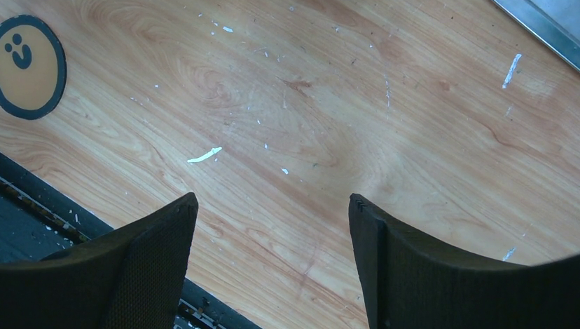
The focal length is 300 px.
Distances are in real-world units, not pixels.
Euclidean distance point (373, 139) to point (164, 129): 17.9 cm
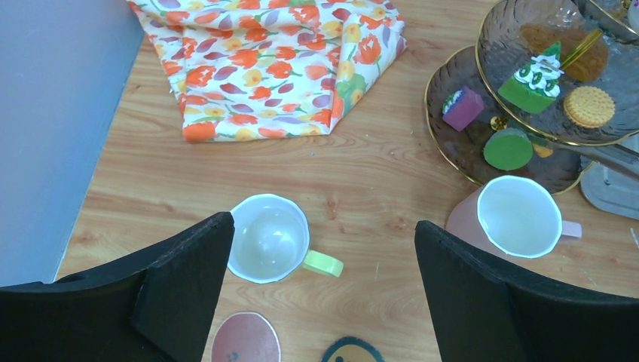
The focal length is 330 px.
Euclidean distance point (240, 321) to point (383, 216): 21.7 cm
